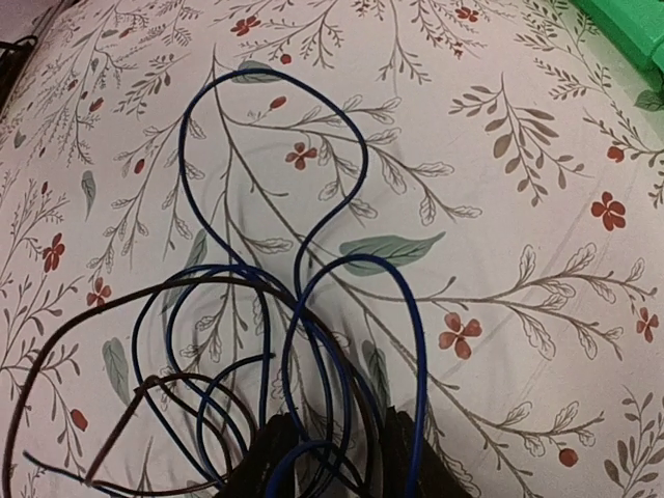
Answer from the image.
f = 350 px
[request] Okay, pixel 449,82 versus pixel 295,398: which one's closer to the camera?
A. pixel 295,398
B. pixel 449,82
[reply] A. pixel 295,398
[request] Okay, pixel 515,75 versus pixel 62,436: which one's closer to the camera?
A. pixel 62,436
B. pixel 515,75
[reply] A. pixel 62,436
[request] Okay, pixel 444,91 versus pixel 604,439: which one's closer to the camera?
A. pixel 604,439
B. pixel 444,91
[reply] A. pixel 604,439
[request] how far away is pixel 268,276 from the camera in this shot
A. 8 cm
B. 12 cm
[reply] B. 12 cm
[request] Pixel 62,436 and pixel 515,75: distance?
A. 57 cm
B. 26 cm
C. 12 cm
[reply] B. 26 cm
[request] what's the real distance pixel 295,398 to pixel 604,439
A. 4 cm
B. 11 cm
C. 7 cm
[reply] B. 11 cm
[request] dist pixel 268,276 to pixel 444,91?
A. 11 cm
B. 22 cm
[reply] A. 11 cm
